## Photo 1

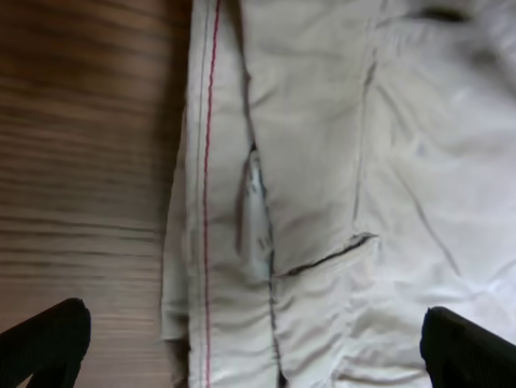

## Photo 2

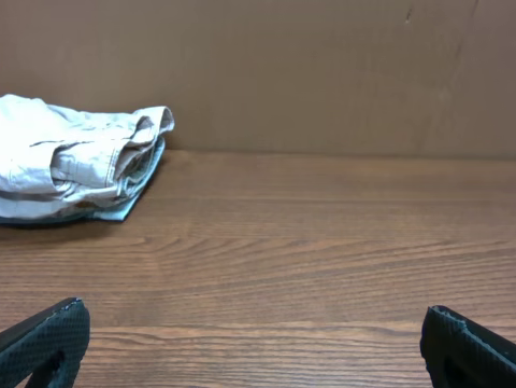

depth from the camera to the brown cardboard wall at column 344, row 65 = 0.55 metres
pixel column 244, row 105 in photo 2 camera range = 0.58 metres
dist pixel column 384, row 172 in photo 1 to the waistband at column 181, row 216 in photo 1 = 0.11 metres
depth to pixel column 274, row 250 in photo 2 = 0.39 metres
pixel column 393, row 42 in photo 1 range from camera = 0.16 metres
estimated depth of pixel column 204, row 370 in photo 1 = 0.19 metres
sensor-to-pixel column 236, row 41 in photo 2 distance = 0.52 metres
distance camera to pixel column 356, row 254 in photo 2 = 0.40 metres
